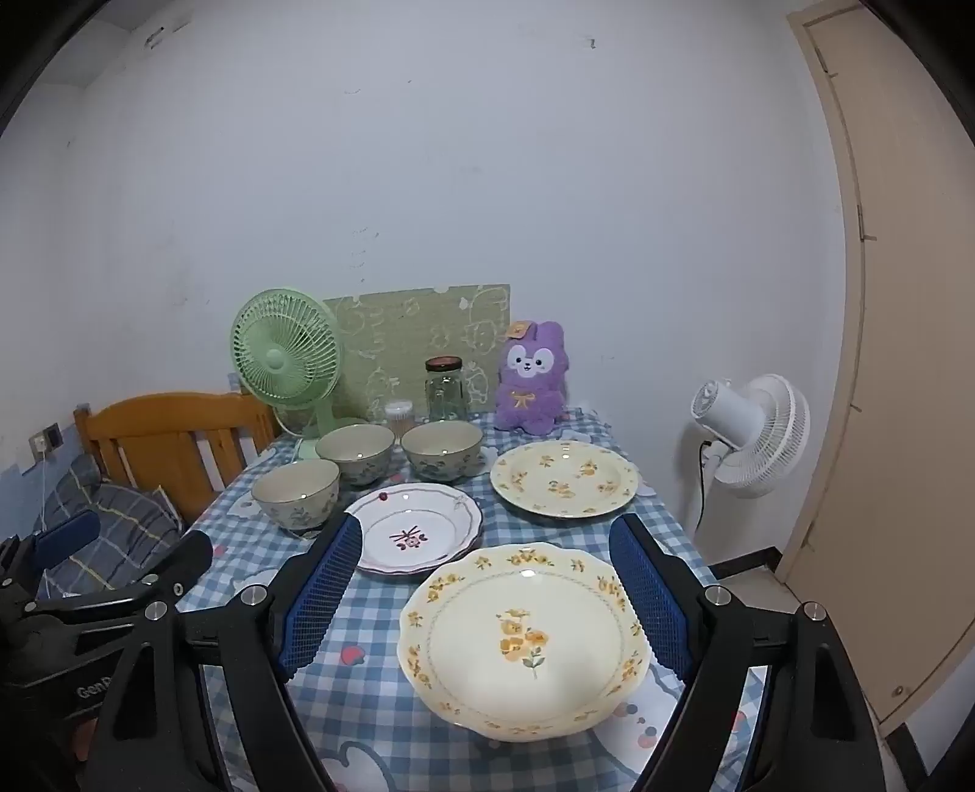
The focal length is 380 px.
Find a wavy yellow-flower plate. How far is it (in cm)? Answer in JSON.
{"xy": [570, 479], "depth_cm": 54.3}
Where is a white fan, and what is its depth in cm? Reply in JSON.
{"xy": [760, 424], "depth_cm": 63.7}
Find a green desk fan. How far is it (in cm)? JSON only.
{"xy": [286, 348], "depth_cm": 53.4}
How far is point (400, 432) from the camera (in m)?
0.696
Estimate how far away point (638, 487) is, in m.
0.516
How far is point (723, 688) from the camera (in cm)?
4.5
